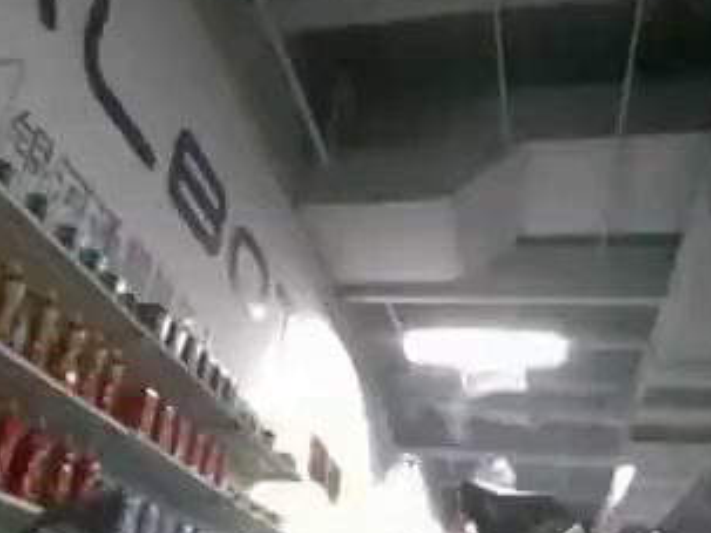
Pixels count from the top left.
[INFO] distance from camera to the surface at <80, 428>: 86.9 inches.
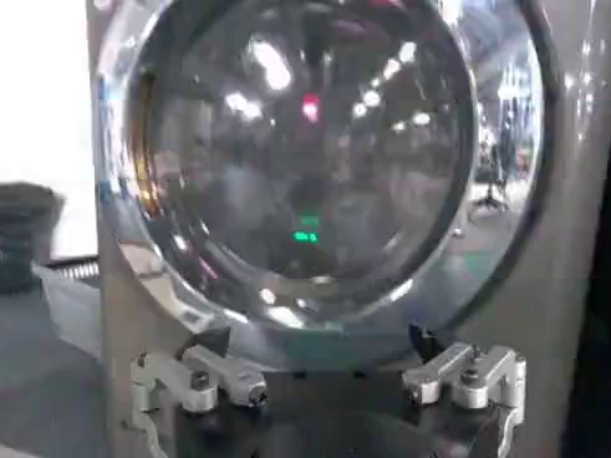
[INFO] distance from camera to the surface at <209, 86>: 23.8 inches.
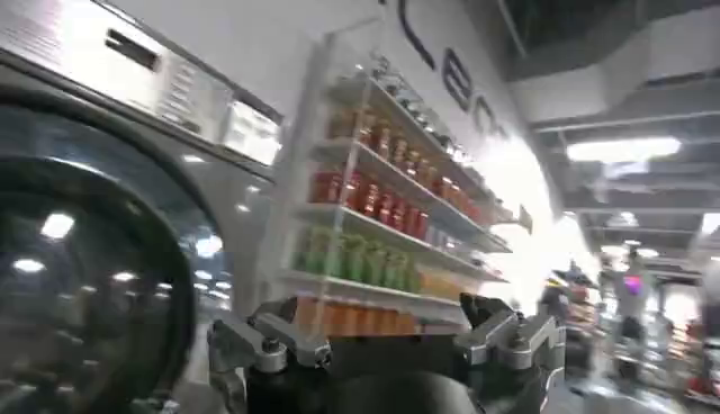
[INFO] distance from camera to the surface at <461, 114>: 137.4 inches.
